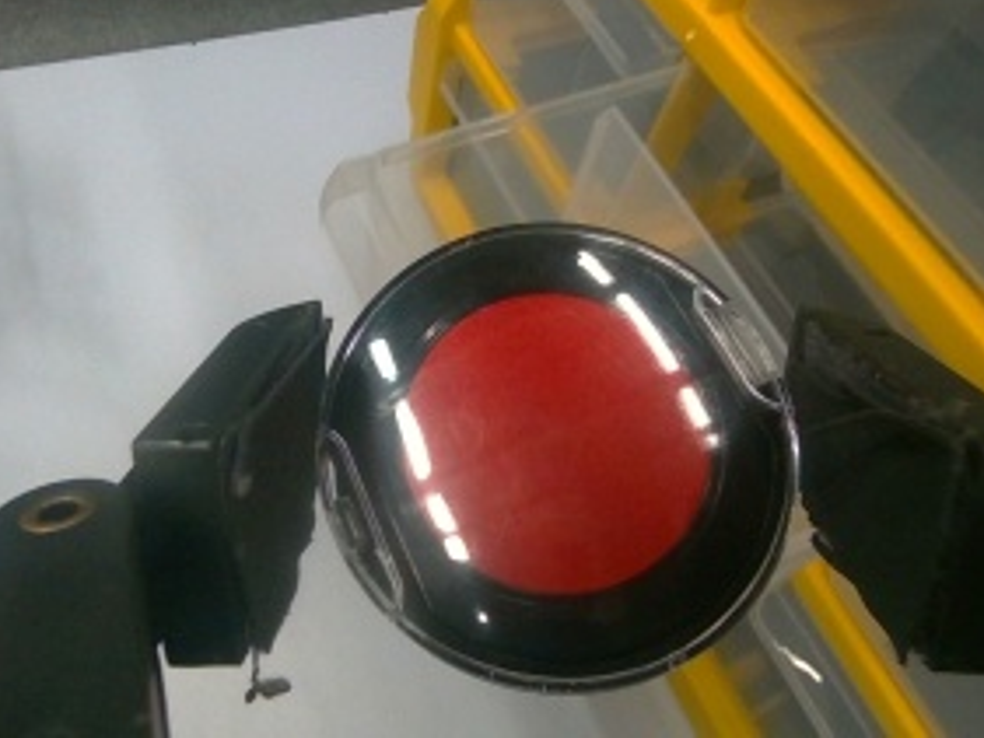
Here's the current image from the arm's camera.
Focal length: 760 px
How wide is the red disc near (555, 428) from the gripper's point of view (cm)?

3.2 cm or so.

Estimate depth: the red disc near (555, 428). (Unit: cm)

8.3 cm from the camera.

